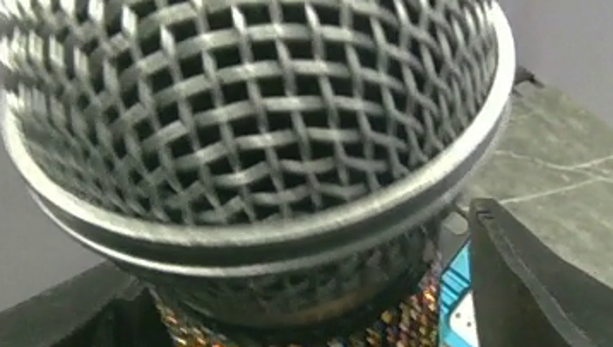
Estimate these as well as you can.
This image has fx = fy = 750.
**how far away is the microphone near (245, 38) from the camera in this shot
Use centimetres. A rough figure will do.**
7 centimetres.

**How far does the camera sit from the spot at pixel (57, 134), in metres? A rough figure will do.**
0.07 metres.

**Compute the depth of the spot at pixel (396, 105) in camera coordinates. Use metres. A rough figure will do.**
0.07 metres.

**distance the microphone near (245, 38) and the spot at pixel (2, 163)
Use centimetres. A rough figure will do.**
48 centimetres.

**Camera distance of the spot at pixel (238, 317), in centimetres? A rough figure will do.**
9 centimetres.

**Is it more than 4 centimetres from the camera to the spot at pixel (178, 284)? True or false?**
True.

